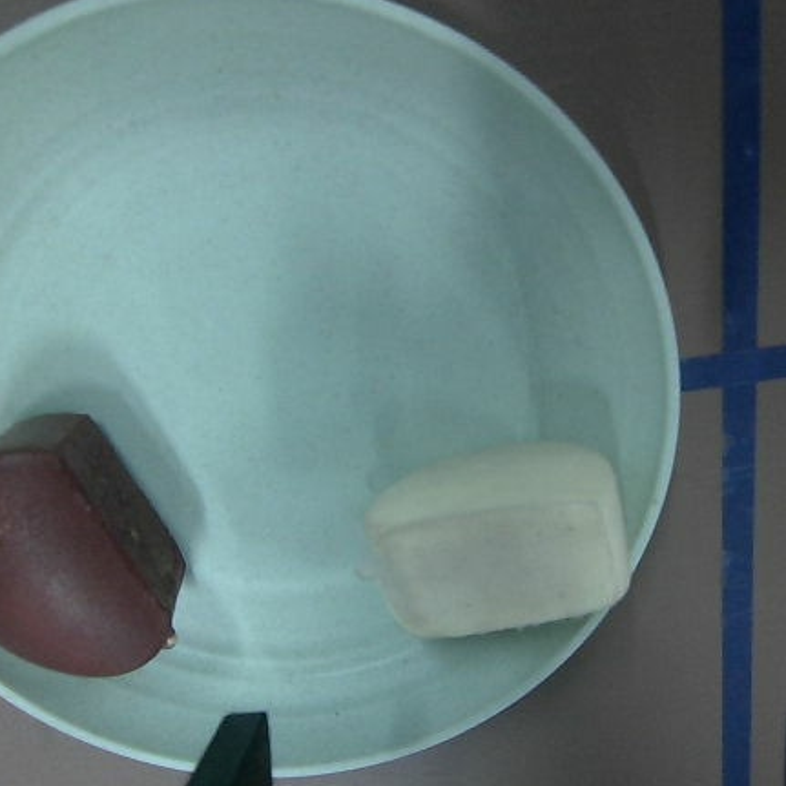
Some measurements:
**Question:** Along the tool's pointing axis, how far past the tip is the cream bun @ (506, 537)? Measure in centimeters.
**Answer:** 4.0 centimeters

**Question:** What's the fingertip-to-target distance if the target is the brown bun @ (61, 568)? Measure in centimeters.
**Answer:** 11.0 centimeters

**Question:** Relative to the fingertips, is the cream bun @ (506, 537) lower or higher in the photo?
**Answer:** higher

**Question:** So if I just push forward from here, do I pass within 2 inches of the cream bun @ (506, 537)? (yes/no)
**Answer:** yes

